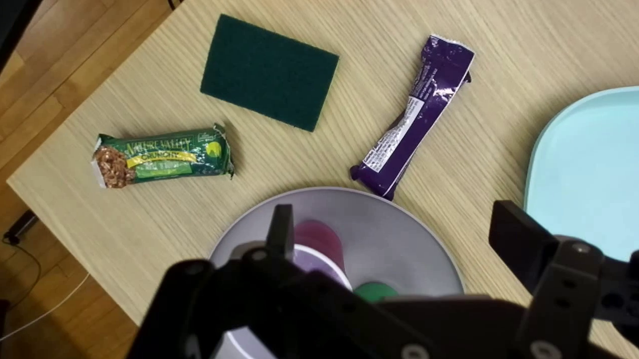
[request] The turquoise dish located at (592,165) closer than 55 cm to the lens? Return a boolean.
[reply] true
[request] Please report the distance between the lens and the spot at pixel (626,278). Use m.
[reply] 0.111 m
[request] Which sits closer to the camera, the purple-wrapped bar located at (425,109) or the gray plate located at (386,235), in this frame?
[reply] the purple-wrapped bar
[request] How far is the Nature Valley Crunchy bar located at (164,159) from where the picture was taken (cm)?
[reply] 33.6 cm
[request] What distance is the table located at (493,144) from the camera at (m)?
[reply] 0.328 m
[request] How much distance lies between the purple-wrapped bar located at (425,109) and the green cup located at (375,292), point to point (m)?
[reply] 0.177 m
